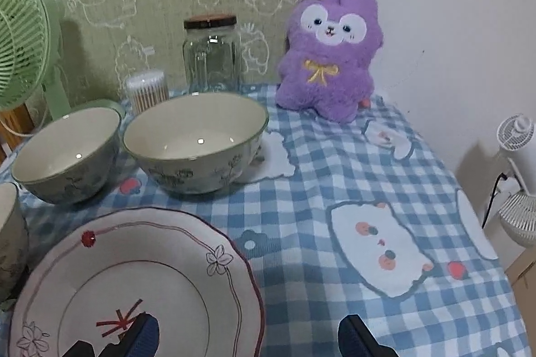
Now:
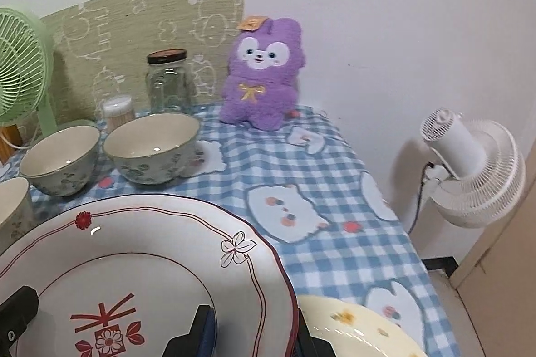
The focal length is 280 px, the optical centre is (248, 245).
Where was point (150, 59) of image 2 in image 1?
[189, 24]
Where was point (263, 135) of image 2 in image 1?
[336, 129]
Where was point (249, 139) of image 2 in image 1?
[320, 133]
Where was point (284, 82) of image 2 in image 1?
[360, 64]
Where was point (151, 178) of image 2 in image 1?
[195, 188]
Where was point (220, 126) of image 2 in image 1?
[278, 112]
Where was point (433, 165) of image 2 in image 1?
[505, 177]
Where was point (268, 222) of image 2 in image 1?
[363, 264]
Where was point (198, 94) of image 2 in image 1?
[247, 71]
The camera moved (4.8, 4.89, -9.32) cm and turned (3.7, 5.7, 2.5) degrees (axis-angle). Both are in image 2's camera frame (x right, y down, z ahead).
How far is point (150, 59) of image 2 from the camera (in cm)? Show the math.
Same point in image 1: (189, 24)
Lens distortion: too large to triangulate
Estimated depth: about 37.5 cm
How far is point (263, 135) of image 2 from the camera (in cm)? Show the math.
Same point in image 1: (336, 129)
Lens distortion: too large to triangulate
Estimated depth: about 44.8 cm
